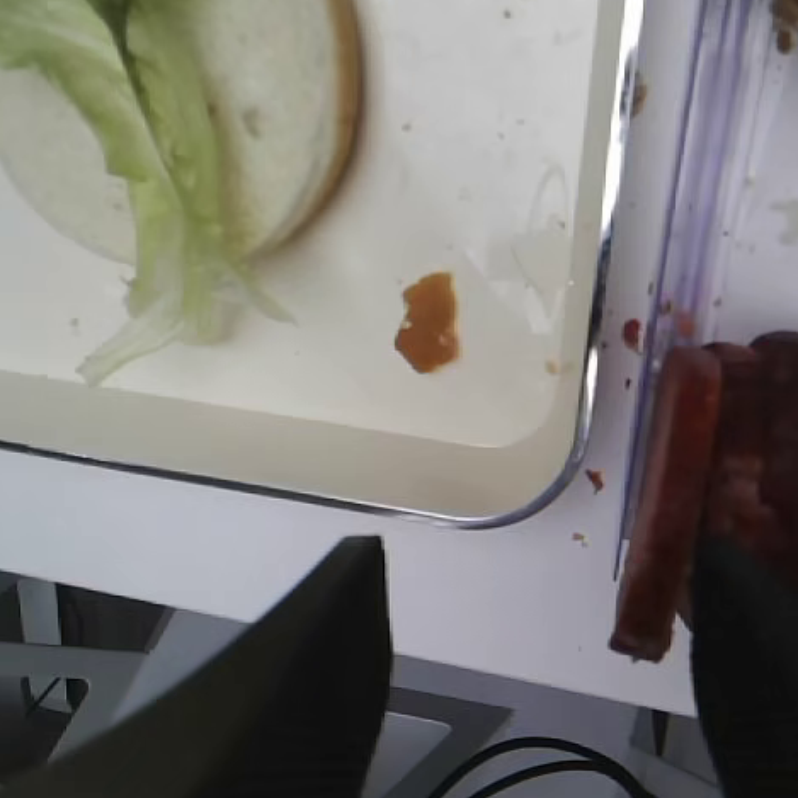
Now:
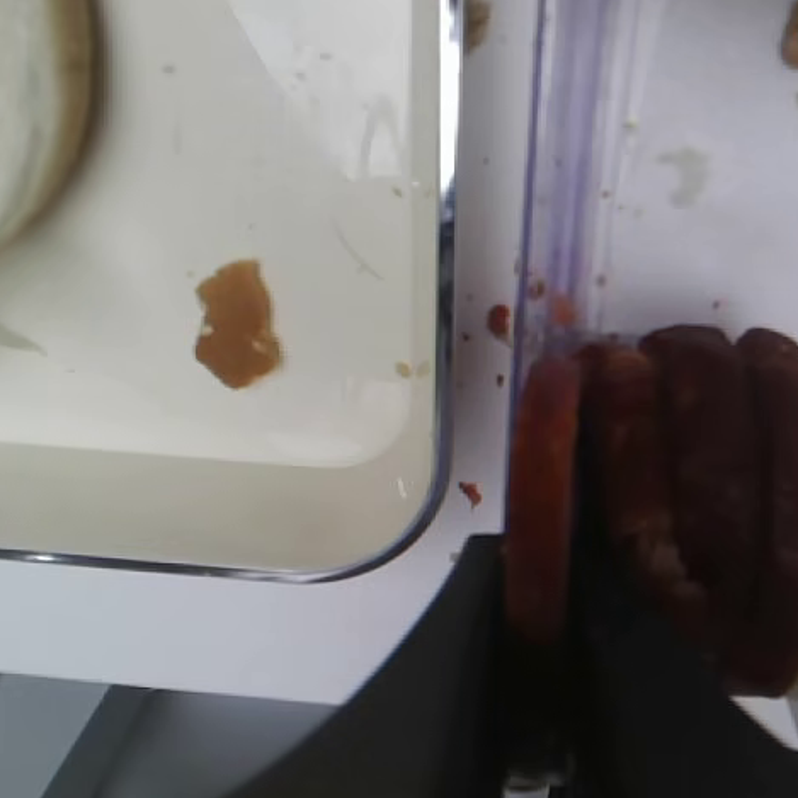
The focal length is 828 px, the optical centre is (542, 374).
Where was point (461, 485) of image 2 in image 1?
[588, 472]
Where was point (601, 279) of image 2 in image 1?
[718, 301]
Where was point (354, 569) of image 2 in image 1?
[500, 519]
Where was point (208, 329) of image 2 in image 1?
[408, 324]
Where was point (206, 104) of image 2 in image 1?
[430, 154]
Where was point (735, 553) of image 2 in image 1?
out of view
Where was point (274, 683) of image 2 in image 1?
[414, 639]
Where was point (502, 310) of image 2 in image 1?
[636, 324]
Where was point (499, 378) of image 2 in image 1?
[627, 381]
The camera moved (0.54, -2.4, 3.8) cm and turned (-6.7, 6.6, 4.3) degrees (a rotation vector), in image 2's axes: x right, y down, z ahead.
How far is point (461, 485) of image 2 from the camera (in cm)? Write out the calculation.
In image 1: (588, 472)
Lens distortion: small
With the camera's turn undone = (588, 472) rotated by (6.7, -6.6, -4.3) degrees = (496, 375)
Disparity in y = 375 − 485 = -110 px
Pixels from centre = 375 − 374 = 1 px
Depth = (focal length × move down − pixels from centre × move ahead) / disparity = (828 × (-2.4) − 1 × 3.8) / (-110) = (-1987.2 − 3.8) / (-110) = -1991 / (-110) = 18.1 cm
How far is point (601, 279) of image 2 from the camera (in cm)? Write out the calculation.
In image 1: (718, 301)
Lens distortion: small
With the camera's turn undone = (718, 301) rotated by (6.7, -6.6, -4.3) degrees = (613, 195)
Disparity in y = 195 − 279 = -84 px
Pixels from centre = 195 − 374 = -179 px
Depth = (focal length × move down − pixels from centre × move ahead) / disparity = (828 × (-2.4) − (-179) × 3.8) / (-84) = (-1987.2 − (-680.2)) / (-84) = -1307 / (-84) = 15.6 cm
